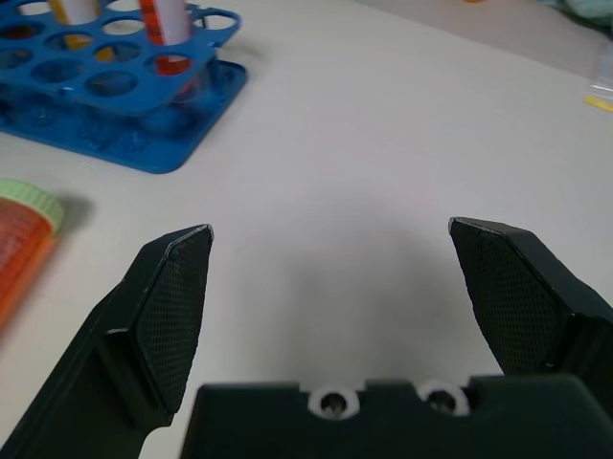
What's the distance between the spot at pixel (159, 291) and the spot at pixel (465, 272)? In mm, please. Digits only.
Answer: 73
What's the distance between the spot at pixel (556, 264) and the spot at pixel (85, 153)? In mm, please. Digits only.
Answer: 244
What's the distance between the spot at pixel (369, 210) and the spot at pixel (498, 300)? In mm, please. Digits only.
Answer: 134
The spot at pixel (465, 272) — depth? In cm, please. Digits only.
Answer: 9.6
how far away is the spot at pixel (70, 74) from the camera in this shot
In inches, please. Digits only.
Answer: 8.7
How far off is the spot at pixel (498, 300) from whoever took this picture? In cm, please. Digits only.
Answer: 8.0
